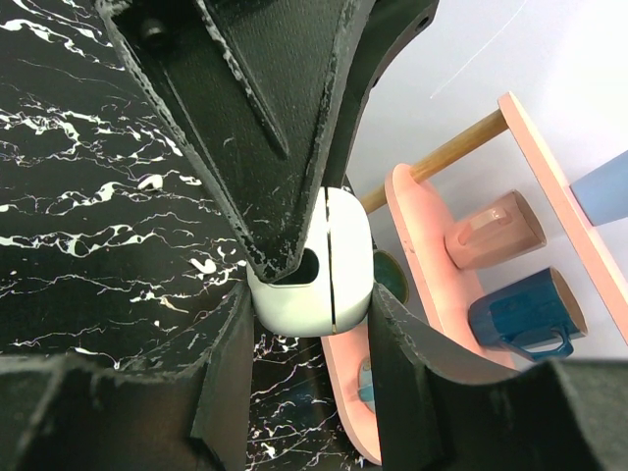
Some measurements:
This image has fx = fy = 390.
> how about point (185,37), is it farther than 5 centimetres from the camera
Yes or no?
yes
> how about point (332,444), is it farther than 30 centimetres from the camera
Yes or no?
yes
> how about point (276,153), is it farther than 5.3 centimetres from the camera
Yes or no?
yes
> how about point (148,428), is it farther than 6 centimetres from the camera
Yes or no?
no
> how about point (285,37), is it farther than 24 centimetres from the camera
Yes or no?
no
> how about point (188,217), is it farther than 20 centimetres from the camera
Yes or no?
yes
